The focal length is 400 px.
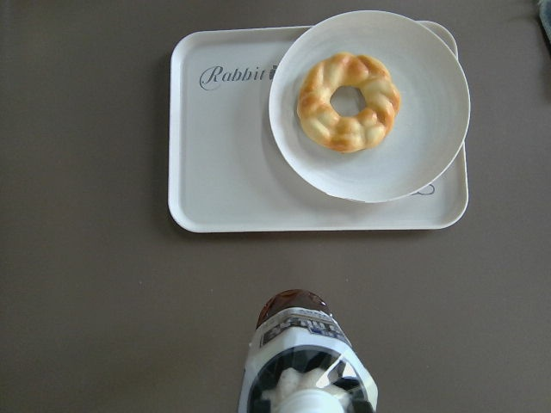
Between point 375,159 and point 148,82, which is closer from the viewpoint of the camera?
point 375,159

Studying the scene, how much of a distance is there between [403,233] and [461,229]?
0.059m

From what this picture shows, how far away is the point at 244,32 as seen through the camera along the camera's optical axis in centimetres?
44.3

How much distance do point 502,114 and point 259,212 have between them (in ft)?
0.907

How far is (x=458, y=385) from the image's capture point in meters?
0.389

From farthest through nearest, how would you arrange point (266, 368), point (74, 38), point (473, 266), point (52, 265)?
point (74, 38) > point (52, 265) > point (473, 266) > point (266, 368)

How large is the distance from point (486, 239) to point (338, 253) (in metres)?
0.150

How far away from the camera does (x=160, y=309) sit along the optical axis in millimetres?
419

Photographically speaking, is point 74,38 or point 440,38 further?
point 74,38

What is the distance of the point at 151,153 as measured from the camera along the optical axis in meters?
0.441

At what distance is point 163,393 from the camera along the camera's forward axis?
407 millimetres

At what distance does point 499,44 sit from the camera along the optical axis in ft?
1.404

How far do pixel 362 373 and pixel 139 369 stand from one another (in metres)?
0.310

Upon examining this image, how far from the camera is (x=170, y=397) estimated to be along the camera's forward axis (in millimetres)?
406

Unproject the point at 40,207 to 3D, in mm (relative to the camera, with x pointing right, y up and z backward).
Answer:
(-263, -3, -442)

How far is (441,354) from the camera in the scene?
0.394 meters

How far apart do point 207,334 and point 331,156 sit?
8.92 inches

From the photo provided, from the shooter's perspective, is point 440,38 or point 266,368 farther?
point 440,38

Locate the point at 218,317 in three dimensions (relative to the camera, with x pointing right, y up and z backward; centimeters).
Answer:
(-6.1, -11.7, -41.3)

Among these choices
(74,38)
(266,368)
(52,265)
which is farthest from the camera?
(74,38)

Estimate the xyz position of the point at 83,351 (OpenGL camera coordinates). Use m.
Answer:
(-0.204, -0.154, -0.419)

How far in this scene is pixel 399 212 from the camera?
1.352 feet

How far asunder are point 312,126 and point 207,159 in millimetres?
119
